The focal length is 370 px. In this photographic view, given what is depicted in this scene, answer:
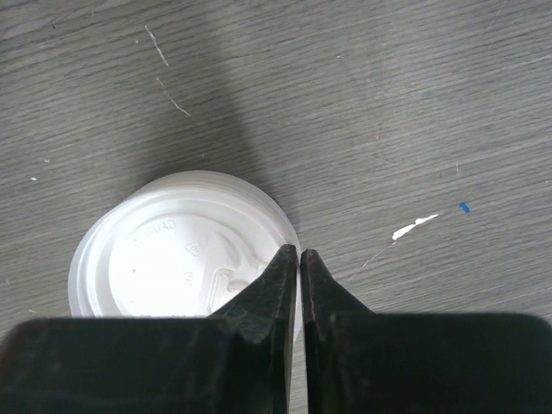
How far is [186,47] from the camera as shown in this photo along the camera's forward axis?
0.518 feet

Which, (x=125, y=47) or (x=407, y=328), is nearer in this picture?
(x=407, y=328)

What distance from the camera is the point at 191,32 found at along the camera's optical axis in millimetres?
156

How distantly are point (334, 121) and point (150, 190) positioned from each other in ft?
0.282

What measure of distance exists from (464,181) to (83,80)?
183 mm

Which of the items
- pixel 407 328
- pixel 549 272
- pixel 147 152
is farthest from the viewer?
pixel 549 272

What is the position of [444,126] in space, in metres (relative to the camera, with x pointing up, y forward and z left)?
(0.038, 0.172, -0.081)

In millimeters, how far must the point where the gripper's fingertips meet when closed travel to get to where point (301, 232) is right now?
47

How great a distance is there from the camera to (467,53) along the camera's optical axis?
0.521ft

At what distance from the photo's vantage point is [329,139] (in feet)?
0.572

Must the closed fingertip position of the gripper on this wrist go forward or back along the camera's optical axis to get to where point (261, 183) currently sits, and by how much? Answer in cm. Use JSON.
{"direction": "forward", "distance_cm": 3.4}

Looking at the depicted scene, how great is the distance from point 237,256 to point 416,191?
0.097m

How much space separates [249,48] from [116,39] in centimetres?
5.4

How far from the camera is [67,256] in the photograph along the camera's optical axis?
199 millimetres

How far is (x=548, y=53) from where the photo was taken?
159mm

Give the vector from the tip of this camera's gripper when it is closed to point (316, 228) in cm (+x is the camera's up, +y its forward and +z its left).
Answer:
(0.8, 4.5, -1.3)

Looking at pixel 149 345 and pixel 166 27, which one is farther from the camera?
pixel 166 27

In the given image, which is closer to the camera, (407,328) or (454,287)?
(407,328)

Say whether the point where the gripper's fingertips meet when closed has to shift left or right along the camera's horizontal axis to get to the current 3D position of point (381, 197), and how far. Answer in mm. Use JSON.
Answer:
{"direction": "right", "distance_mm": 45}

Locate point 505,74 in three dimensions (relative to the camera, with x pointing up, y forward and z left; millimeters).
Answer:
(61, 163, -105)

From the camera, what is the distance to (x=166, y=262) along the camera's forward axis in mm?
161

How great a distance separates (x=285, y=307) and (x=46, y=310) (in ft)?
0.595

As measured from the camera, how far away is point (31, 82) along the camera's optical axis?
163 millimetres

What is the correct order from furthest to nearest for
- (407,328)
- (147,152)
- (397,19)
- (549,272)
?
(549,272), (147,152), (397,19), (407,328)

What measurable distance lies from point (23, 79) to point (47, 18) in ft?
0.091

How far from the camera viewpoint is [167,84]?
0.538 feet

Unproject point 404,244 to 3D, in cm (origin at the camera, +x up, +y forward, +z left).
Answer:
(-2.1, 19.9, -7.1)
